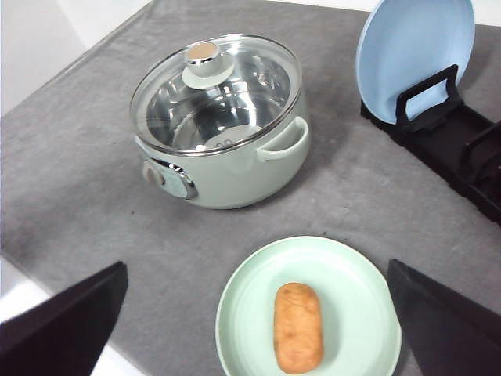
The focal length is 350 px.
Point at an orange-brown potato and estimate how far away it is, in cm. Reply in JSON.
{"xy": [298, 319], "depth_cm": 36.0}
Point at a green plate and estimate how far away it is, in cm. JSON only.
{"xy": [362, 334], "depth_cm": 38.5}
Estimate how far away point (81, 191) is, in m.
0.61
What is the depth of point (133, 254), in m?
0.51
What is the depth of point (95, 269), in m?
0.51
